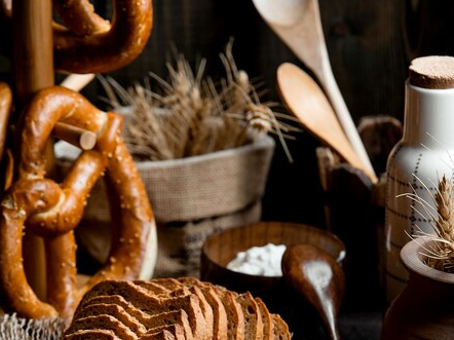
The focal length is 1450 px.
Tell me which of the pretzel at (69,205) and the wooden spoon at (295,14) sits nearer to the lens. The pretzel
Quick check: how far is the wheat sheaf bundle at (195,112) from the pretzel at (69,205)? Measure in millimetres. 200 mm
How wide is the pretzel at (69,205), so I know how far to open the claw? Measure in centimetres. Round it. 11 cm
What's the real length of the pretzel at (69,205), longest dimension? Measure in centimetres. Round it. 17 cm
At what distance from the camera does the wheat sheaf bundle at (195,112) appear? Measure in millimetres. 1264 mm
